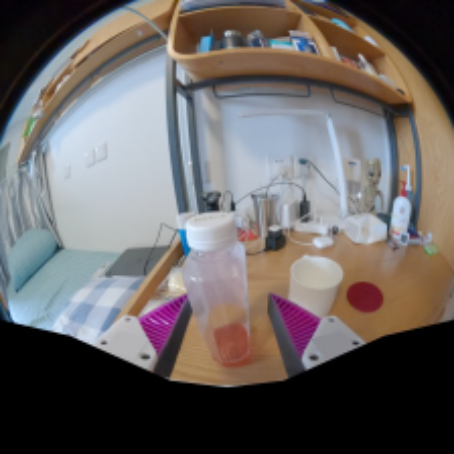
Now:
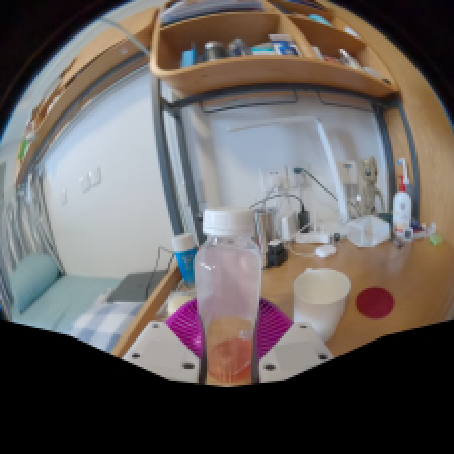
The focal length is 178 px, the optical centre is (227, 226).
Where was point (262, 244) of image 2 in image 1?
[262, 228]
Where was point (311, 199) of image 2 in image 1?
[313, 190]
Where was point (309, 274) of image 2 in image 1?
[305, 260]
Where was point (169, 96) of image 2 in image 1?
[182, 77]
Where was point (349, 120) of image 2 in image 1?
[359, 120]
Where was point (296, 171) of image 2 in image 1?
[302, 161]
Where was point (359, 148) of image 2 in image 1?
[366, 148]
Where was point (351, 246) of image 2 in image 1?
[348, 240]
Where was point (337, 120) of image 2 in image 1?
[347, 118]
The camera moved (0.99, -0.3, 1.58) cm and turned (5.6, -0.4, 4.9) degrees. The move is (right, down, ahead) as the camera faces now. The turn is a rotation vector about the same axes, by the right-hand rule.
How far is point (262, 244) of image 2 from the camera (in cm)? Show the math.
Match in image 1: (262, 228)
Lens distortion: small
With the camera's turn undone = (262, 228) rotated by (-5.6, 0.4, -4.9) degrees = (264, 242)
Parallax in x = 264 − 262 = 2 px, too small to triangulate
Depth ≈ 49.2 cm
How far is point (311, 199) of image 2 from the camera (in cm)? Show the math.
Match in image 1: (313, 190)
Lens distortion: too large to triangulate
Depth ≈ 57.6 cm
